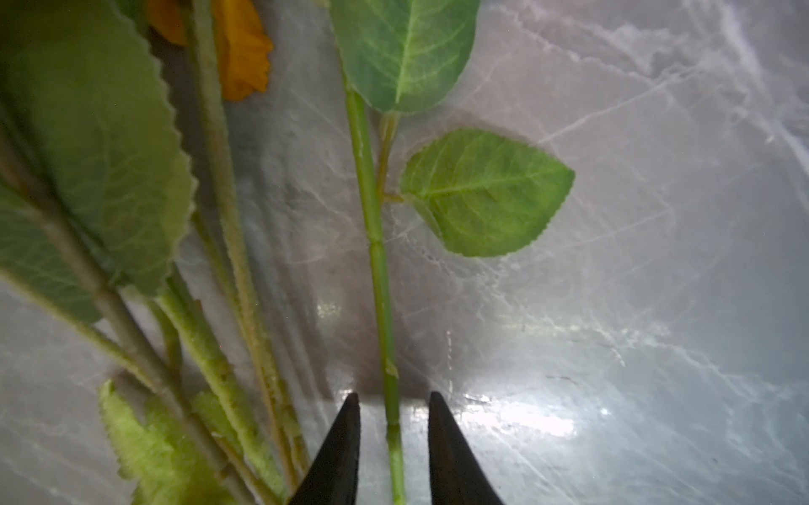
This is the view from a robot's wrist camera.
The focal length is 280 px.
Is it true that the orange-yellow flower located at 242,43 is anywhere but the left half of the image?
no
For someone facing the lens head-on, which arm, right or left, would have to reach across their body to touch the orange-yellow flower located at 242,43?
left
